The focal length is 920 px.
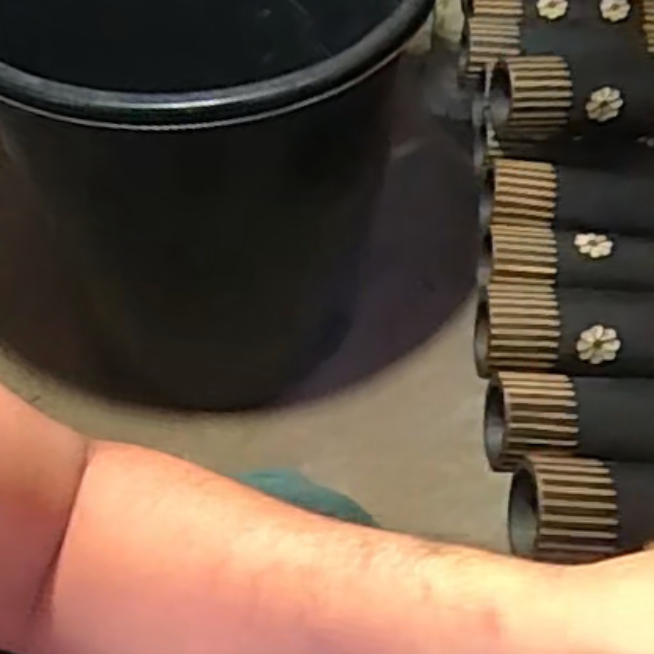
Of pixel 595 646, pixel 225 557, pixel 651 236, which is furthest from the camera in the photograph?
pixel 651 236

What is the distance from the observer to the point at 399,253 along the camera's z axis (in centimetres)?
139.1

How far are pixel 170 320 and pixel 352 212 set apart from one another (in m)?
0.330

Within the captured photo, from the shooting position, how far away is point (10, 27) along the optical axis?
1219 millimetres

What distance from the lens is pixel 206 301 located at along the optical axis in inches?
49.84

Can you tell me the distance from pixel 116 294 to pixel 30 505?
971 mm

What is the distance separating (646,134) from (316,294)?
0.644 m

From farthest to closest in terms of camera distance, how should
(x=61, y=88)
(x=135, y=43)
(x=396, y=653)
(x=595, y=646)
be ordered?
(x=135, y=43), (x=61, y=88), (x=396, y=653), (x=595, y=646)

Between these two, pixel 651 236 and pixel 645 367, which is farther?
pixel 651 236

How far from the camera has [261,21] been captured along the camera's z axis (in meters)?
1.140

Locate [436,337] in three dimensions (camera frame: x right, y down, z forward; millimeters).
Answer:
(143, 14, 1192)

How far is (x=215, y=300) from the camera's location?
1258mm

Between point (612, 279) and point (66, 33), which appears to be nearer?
point (612, 279)

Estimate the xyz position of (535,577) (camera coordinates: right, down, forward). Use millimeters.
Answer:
(62, 74, 274)

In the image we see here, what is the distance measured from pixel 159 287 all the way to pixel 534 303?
800mm

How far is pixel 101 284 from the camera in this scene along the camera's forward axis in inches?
50.33

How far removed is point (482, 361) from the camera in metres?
0.556

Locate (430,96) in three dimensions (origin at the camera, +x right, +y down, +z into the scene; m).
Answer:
(0.174, -0.388, 1.527)

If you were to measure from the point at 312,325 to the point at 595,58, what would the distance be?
25.84 inches

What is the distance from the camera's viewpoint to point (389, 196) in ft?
4.649

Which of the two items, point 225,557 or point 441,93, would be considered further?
point 441,93

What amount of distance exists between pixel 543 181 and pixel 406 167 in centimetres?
84.4

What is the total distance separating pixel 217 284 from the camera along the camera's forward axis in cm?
124.5
